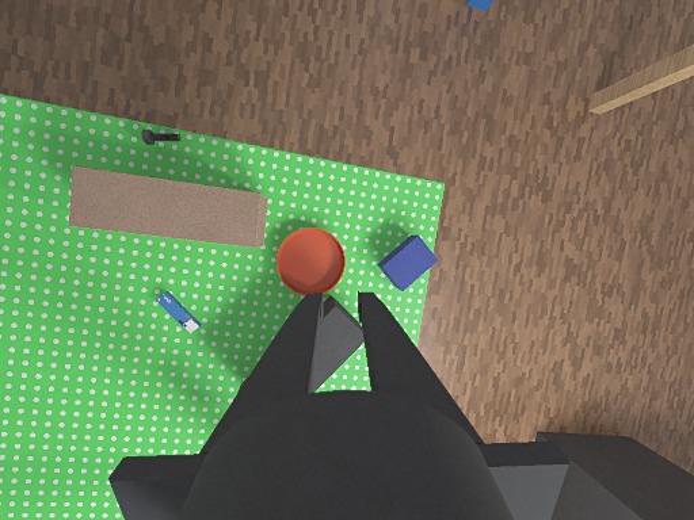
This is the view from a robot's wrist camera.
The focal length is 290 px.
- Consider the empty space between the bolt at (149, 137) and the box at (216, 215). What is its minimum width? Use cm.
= 4.8
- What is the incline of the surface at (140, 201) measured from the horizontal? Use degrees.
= 0
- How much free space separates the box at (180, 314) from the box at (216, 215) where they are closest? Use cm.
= 7.8
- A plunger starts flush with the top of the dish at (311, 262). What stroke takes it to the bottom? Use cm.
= 1.4
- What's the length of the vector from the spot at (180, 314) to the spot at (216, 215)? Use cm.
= 16.0
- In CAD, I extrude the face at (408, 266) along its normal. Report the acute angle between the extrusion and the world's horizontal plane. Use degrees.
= 90
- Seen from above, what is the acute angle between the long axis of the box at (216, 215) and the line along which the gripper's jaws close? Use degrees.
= 8
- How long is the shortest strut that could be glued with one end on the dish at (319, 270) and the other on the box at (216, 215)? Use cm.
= 2.3
